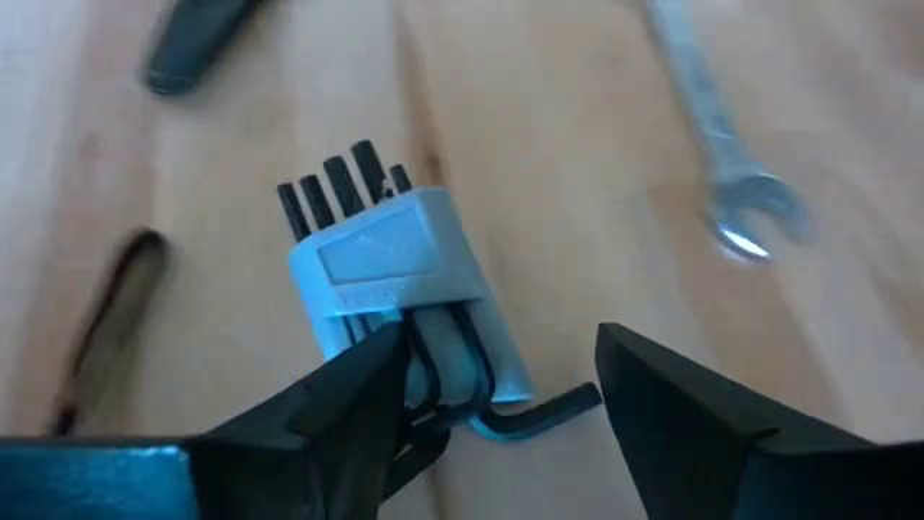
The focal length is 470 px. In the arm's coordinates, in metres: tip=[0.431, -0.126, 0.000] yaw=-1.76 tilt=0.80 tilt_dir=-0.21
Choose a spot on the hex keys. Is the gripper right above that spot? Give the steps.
Hex keys: at (390, 282)
Spot straight below the gripper: (508, 345)
Gap right in the image ≈ -0.027 m
Gap up in the image ≈ 0.011 m
Image right, in the arm's axes = (cos(yaw), sin(yaw)) = (cos(-1.76), sin(-1.76)) = (-0.188, -0.982)
Image up, in the arm's axes = (-sin(yaw), cos(yaw)) = (0.982, -0.188)
Move = gap right × image right + gap up × image up = -0.027 × (-0.188, -0.982) + 0.011 × (0.982, -0.188) = (0.016, 0.024) m
New position = tip + move = (0.431, -0.126) + (0.016, 0.024) = (0.447, -0.102) m
Distance to move = √(0.016² + 0.024²) = 0.029 m
Lined up (within 0.02 m)? 0.029 ≥ 0.02, so no
